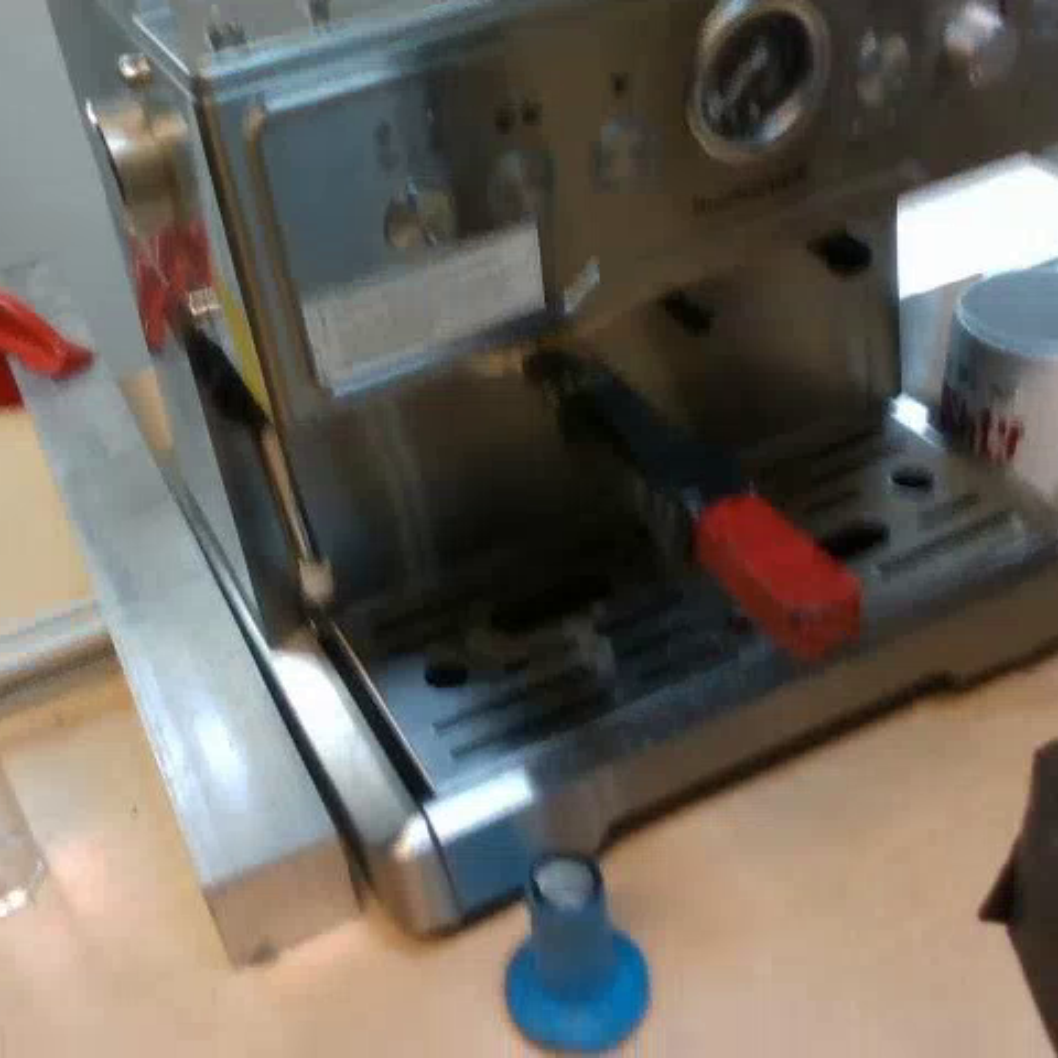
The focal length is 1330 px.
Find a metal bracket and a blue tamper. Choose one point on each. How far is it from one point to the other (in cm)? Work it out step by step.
Metal bracket: at (159, 662), depth ≈ 56.1 cm
Blue tamper: at (574, 979), depth ≈ 44.3 cm
Difference across the image ≈ 18.8 cm
Depth difference = 56.1 - 44.3 = 11.8 cm
Total distance = √(difference across the image² + depth difference²) = √(18.8² + 11.8²) = 22.2 cm
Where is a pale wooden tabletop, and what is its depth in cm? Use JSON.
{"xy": [821, 882], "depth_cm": 49.5}
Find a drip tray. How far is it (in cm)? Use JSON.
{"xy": [754, 719], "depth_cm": 50.4}
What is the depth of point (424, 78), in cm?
32.9
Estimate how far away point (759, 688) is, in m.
0.50
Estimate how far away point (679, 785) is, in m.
0.50
